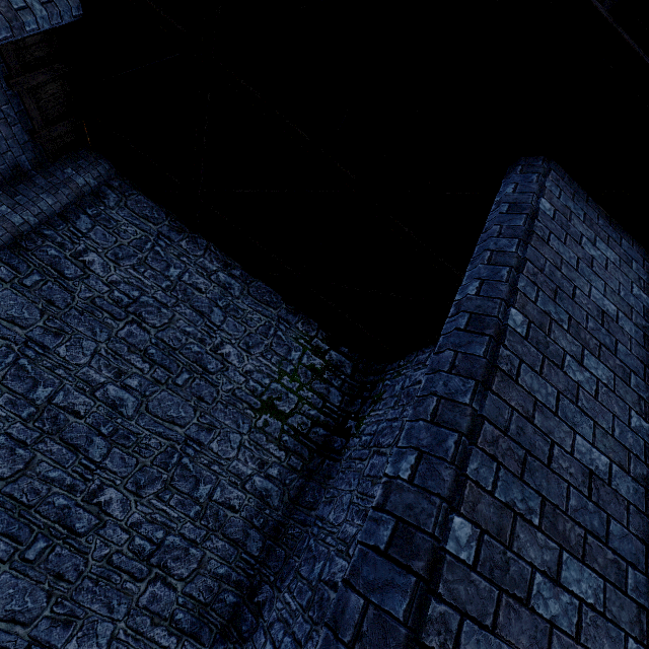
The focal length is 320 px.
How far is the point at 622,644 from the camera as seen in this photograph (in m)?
1.81

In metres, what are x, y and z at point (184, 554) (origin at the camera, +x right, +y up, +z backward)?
(-2.63, -4.30, -6.07)

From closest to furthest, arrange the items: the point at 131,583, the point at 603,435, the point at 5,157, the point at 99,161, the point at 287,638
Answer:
the point at 603,435
the point at 287,638
the point at 131,583
the point at 5,157
the point at 99,161

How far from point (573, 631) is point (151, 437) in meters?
6.76

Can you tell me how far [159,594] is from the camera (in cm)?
576

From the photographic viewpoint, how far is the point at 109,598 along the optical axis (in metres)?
5.48

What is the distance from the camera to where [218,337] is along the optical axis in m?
7.63

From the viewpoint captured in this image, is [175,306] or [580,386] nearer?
[580,386]

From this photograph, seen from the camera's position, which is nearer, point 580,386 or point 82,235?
point 580,386

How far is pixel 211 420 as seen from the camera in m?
7.00

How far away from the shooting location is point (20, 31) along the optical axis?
4434 millimetres

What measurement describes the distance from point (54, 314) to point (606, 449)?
856 cm

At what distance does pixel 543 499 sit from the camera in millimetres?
1916

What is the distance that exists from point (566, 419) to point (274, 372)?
20.9 ft

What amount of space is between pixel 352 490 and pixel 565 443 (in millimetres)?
4397

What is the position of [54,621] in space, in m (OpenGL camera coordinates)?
(-4.29, -4.71, -5.16)

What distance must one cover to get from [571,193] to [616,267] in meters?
0.89

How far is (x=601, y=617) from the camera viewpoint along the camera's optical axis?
5.94ft

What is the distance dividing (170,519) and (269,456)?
2.13 m

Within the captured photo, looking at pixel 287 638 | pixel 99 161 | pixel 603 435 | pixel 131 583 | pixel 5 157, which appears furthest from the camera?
pixel 99 161

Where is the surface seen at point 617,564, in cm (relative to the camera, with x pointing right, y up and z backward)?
(179, -147, -198)

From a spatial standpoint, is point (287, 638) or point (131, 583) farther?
point (131, 583)

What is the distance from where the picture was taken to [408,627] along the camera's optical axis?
142 cm
